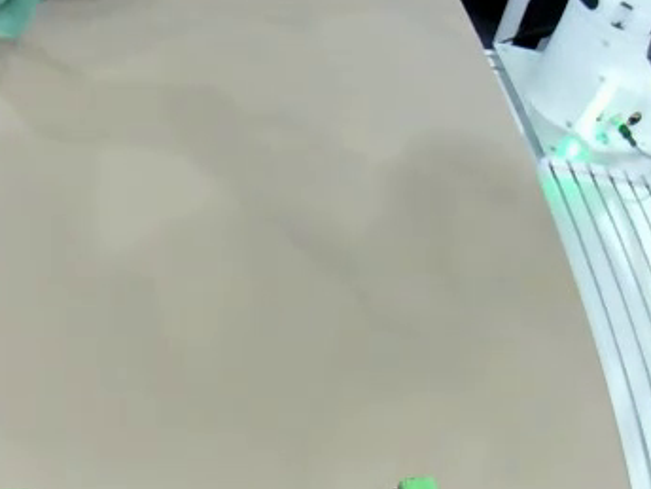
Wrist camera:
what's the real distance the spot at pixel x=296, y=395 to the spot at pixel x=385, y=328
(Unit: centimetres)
7.4
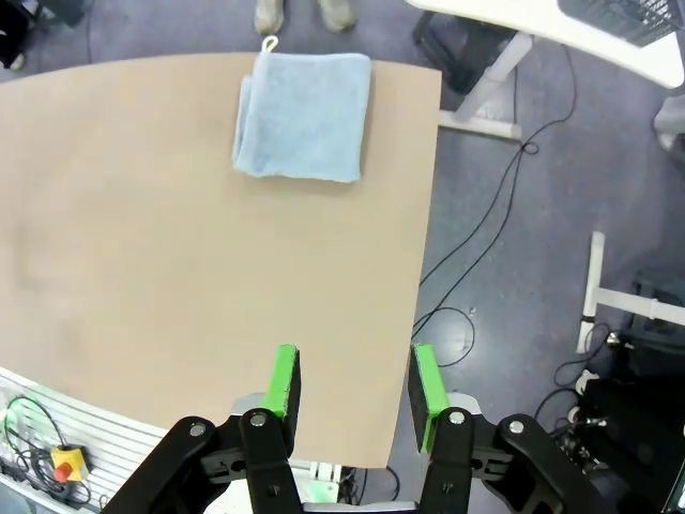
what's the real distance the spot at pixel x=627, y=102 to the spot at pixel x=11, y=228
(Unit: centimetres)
216.3
